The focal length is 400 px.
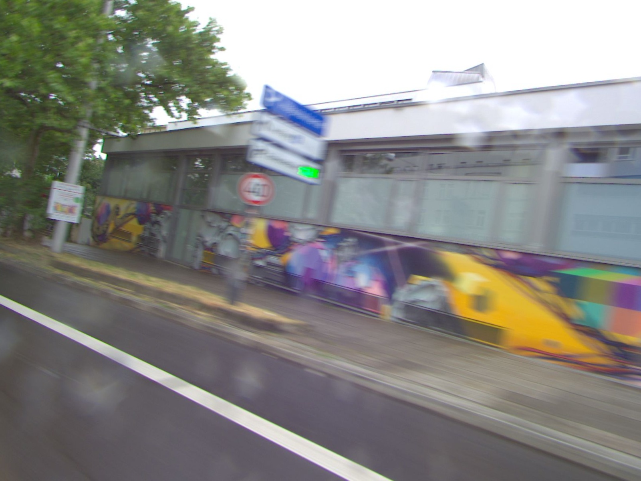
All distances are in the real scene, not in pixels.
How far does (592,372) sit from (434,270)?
3.82m

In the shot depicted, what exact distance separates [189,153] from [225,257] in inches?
237

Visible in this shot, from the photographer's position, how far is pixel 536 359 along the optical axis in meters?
8.01

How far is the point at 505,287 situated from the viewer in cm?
865

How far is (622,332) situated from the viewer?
23.6ft

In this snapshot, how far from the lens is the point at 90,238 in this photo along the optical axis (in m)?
25.2

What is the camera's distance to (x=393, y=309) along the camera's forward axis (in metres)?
10.4

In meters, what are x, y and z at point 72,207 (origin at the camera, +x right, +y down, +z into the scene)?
(-8.14, -1.02, 13.29)

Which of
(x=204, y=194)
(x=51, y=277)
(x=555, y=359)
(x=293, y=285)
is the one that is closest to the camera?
(x=555, y=359)

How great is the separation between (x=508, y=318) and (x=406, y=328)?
7.65 feet

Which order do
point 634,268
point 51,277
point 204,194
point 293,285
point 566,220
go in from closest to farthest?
point 634,268 → point 566,220 → point 51,277 → point 293,285 → point 204,194

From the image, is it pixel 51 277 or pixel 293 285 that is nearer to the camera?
pixel 51 277

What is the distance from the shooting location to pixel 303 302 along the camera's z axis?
38.7 ft

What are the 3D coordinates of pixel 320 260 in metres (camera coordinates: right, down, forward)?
(0.02, 0.60, 12.37)

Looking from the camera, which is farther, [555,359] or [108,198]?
[108,198]

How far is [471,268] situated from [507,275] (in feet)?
2.74

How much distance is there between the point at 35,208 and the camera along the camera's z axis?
1405 cm

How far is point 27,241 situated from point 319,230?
10399mm

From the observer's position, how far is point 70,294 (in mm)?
8299

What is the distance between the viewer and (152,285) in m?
8.91

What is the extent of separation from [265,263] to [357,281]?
403 centimetres

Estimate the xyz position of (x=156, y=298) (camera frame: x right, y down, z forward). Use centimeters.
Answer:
(-343, 116, 836)

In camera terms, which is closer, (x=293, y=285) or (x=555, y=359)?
(x=555, y=359)
